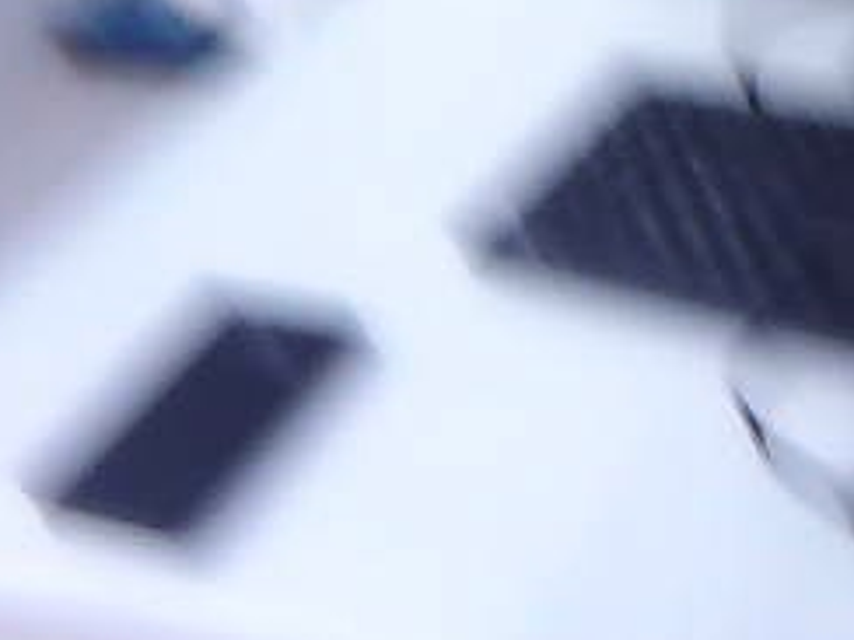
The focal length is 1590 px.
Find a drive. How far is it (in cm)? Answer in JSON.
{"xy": [201, 417], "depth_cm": 63.2}
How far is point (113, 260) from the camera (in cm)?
75.1
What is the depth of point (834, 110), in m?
0.687
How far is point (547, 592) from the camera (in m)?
0.529
